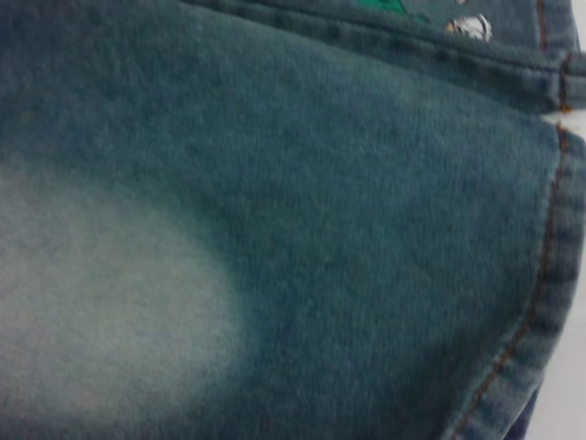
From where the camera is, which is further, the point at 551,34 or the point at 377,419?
the point at 551,34

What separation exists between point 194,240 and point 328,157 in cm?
6.6

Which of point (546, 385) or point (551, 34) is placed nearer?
point (546, 385)

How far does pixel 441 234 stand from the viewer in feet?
0.743

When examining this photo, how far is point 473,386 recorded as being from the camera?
207 millimetres

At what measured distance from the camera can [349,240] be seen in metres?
0.226

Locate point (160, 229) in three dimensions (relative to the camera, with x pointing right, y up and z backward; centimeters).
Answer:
(-5.7, -0.3, -22.8)

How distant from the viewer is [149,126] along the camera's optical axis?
240mm

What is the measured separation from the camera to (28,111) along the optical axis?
9.55 inches

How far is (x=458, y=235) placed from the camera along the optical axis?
0.743 feet

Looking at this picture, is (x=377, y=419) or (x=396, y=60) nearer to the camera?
(x=377, y=419)

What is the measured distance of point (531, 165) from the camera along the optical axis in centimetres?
23.0

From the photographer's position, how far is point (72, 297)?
218mm

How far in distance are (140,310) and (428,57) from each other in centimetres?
16.1

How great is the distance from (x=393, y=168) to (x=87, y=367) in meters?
0.144

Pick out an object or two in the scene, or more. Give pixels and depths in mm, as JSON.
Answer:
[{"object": "stitched hem", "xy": [541, 302], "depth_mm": 217}]

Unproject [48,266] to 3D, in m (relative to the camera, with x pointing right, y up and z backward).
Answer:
(-0.100, -0.018, -0.222)

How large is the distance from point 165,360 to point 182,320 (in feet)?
0.053
